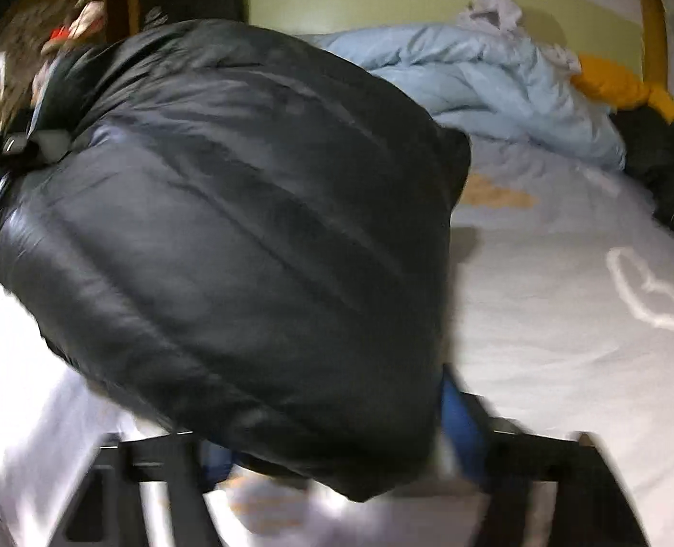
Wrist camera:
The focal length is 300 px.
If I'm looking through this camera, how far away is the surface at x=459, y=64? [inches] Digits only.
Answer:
18.1
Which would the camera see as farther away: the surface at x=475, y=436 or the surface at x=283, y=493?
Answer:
surface at x=283, y=493
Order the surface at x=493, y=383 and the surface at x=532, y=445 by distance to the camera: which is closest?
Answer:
surface at x=532, y=445
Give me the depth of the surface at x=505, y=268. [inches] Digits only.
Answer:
8.5
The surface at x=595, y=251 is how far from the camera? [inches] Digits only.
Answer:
8.5
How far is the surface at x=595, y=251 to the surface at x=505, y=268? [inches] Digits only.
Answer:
5.0
